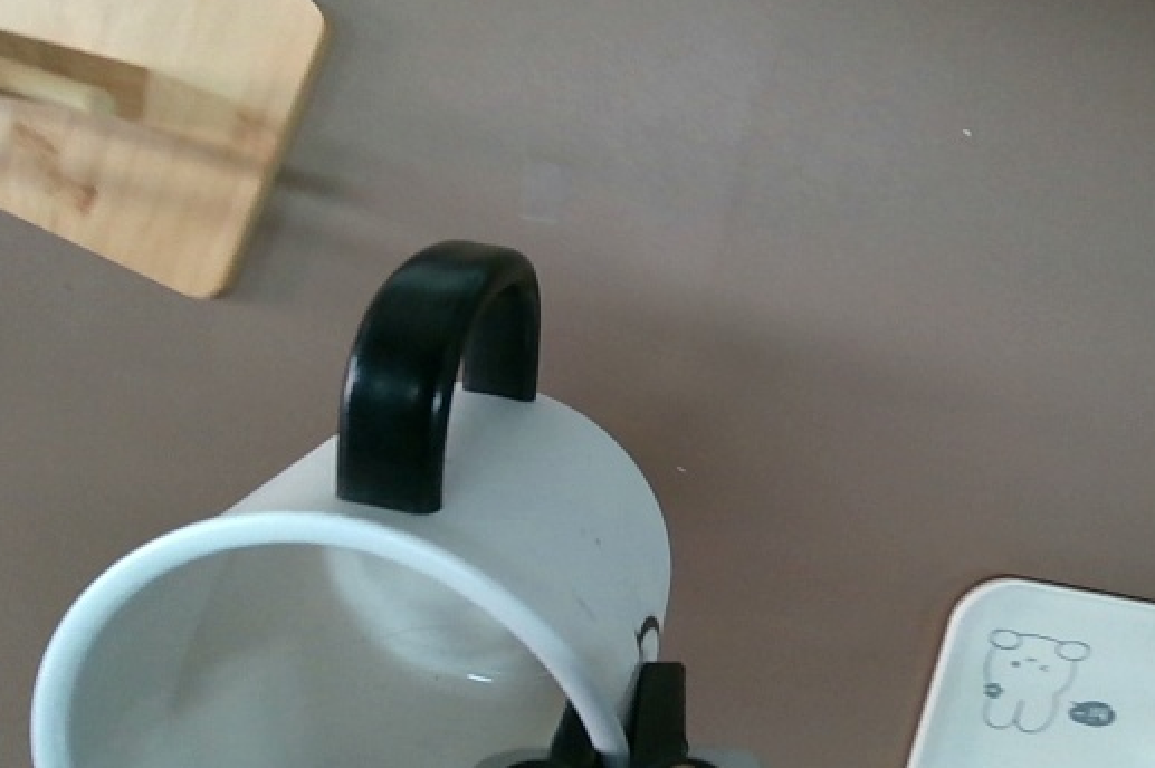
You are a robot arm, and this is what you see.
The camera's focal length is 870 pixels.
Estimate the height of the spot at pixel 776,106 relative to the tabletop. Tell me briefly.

It's 0.0 in up.

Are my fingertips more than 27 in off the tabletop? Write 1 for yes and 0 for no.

0

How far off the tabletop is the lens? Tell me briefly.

It's 17.8 in up.

